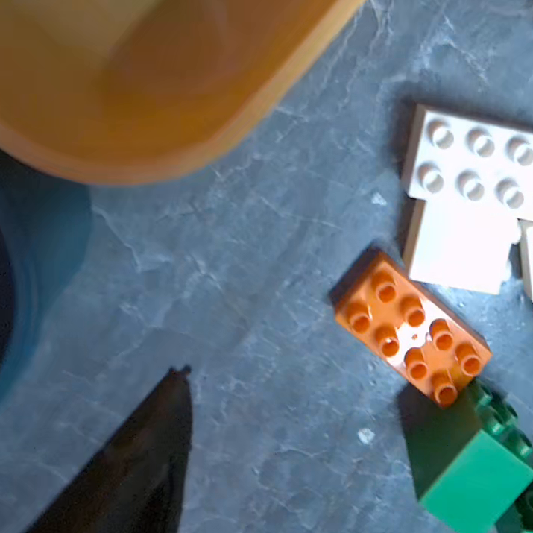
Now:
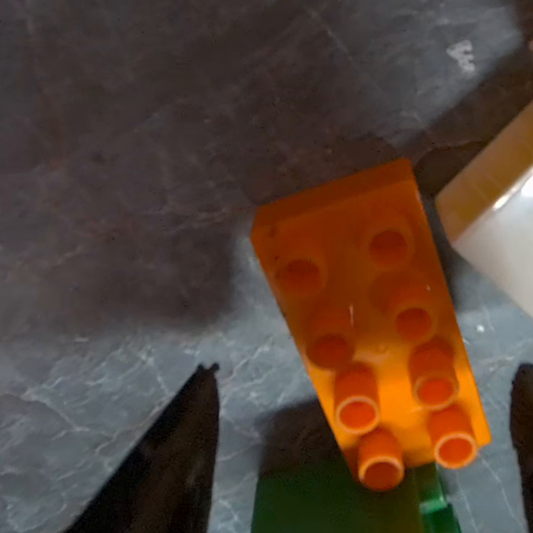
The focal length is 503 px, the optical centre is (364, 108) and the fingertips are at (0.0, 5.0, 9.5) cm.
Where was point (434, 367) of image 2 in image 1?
[439, 330]
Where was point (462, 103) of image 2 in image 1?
[390, 216]
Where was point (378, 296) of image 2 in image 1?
[397, 315]
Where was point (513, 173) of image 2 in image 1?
[414, 236]
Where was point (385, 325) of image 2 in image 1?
[408, 325]
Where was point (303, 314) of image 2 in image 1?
[372, 339]
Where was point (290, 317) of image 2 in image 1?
[369, 344]
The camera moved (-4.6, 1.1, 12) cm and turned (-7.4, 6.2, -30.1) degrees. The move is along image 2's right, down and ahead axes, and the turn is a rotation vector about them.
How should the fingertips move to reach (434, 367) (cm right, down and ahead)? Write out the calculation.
In image 1: (439, 330)
Lens distortion: small, but non-square pixels can throw off triangulation
Depth ≈ 9.9 cm
Right of the camera ≈ 1.4 cm
Down from the camera ≈ 4.8 cm
Offset = (right, down, depth) - fingertips = (1.4, 4.8, 9.9) - (0.0, 5.0, 9.5) = (1.4, -0.2, 0.4) cm
Would the fingertips close on that exact spot? yes
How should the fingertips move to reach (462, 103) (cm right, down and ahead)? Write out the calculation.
In image 1: (390, 216)
Lens distortion: small
Corrected for the turn = (390, 216) rotated by (7.4, -6.2, 30.1) degrees = (298, 137)
Shift in x = 298 - 462 = -164 px
Pixels from centre = 298 - 364 = -66 px
Depth = (focal length * move right - pixels from centre * move ahead) / shift = (503 * (-4.6) - (-66) * 12) / (-164) = (-2313.8 - (-792)) / (-164) = -1521.8 / (-164) = 9.3 cm
Right of the camera = (x - centre x) * depth / focal length = (462 - 364) * 9.3 / 503 = 1.8 cm
Down from the camera = (y - centre y) * depth / focal length = (103 - 108) * 9.3 / 503 = -0.1 cm
Offset = (right, down, depth) - fingertips = (1.8, -0.1, 9.3) - (0.0, 5.0, 9.5) = (1.8, -5.1, -0.2) cm
Would the fingertips close on that exact spot? no
